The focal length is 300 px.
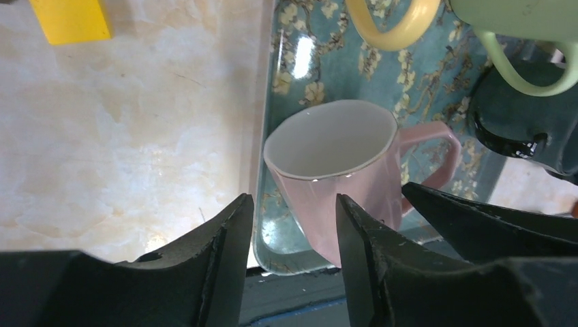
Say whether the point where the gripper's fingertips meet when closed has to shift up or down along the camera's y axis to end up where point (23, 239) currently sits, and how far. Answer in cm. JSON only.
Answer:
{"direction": "down", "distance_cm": 2.8}

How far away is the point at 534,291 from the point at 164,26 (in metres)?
0.191

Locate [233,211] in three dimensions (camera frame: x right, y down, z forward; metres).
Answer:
(-0.023, 0.019, 0.114)

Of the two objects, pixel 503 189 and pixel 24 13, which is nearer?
pixel 24 13

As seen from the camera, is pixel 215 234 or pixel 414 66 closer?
pixel 215 234

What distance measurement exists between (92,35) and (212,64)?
6.5 centimetres

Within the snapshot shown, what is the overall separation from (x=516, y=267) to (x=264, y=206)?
0.706ft

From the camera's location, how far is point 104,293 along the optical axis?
39 mm

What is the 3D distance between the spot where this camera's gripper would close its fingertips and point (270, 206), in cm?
9.9

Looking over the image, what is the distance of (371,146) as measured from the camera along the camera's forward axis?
16.8 centimetres

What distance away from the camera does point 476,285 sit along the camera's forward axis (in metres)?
0.042

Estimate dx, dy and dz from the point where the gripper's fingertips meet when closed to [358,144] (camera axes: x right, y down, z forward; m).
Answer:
(0.038, -0.031, 0.024)

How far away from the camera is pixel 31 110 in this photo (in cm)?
15.6

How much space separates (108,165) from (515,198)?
20.31 inches

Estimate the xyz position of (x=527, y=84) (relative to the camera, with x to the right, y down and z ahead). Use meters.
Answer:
(0.173, -0.059, 0.215)

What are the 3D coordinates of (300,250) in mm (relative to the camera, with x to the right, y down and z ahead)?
(7, 83, 282)

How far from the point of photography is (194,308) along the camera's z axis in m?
0.064

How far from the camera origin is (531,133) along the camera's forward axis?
23.7 centimetres

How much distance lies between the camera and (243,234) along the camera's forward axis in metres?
0.121

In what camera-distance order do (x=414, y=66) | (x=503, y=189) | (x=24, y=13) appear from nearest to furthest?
(x=24, y=13)
(x=414, y=66)
(x=503, y=189)

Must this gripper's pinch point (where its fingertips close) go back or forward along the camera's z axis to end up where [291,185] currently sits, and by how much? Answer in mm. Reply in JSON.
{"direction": "forward", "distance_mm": 21}

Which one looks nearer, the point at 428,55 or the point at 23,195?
the point at 23,195

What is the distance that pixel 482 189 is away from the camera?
0.365 metres

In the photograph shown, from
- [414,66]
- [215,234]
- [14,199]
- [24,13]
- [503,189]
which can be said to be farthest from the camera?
[503,189]

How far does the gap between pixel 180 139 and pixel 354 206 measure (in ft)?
0.423

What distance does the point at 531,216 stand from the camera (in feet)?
0.486
